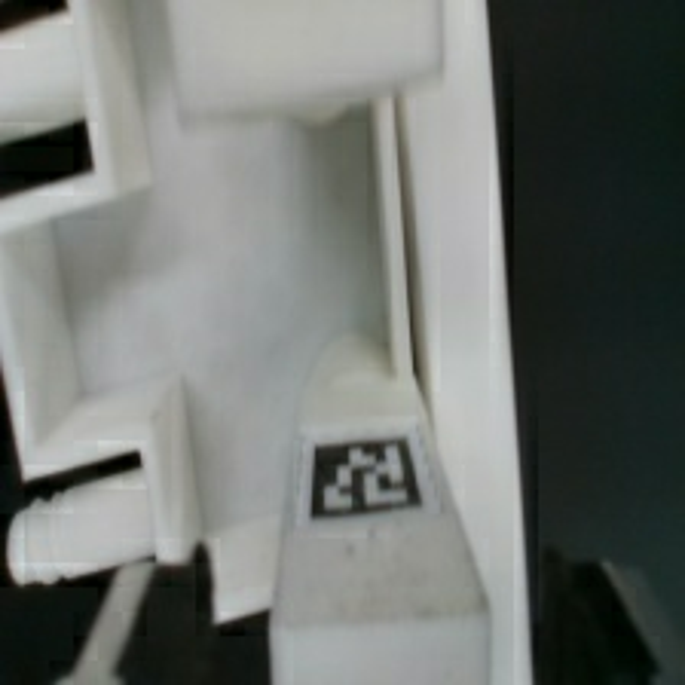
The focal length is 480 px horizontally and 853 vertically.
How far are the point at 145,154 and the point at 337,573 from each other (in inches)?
3.88

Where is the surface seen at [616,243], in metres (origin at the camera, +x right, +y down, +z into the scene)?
(0.083, -0.016, 0.150)

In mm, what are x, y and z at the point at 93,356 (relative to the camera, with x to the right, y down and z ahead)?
(-78, 3, 148)

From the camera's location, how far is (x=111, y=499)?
0.140 metres

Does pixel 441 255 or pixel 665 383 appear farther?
pixel 665 383

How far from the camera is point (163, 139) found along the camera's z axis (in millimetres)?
140

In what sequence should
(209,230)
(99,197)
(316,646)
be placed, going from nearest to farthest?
(316,646) → (99,197) → (209,230)

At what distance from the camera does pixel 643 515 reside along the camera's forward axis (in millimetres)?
163

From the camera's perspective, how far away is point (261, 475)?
15.5cm

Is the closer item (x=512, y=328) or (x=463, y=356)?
(x=463, y=356)

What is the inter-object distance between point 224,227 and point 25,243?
0.052 metres

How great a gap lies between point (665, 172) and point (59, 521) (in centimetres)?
18.9

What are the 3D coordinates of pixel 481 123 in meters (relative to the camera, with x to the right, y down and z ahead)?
(0.032, -0.028, 0.115)

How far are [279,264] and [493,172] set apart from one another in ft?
0.210

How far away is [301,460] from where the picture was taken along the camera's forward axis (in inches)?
3.94

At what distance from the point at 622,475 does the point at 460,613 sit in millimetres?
122

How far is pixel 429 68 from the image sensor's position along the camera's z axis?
5.4cm

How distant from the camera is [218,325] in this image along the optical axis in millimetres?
148

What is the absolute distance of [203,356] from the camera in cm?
14.9

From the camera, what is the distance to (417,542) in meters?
0.077

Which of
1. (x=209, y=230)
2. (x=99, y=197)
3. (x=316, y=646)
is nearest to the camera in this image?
(x=316, y=646)

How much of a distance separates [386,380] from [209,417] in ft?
0.200

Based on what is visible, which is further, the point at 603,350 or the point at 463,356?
the point at 603,350
